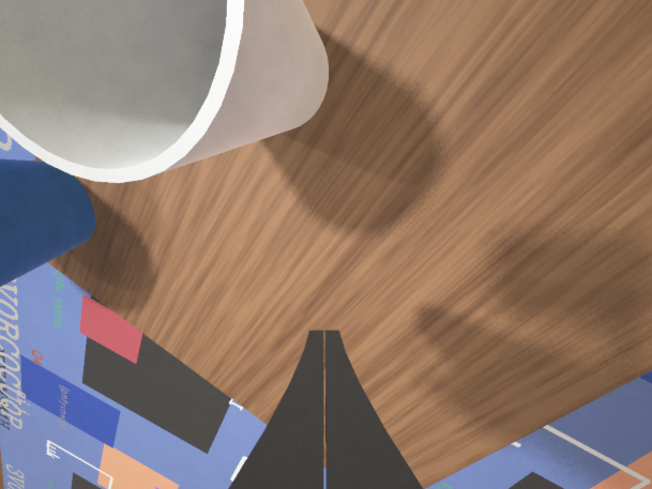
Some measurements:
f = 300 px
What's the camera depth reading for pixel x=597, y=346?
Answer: Somewhere near 16.0 cm.
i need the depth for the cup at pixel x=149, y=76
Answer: Approximately 11.2 cm.
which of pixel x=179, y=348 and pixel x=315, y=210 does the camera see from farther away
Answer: It's pixel x=179, y=348.
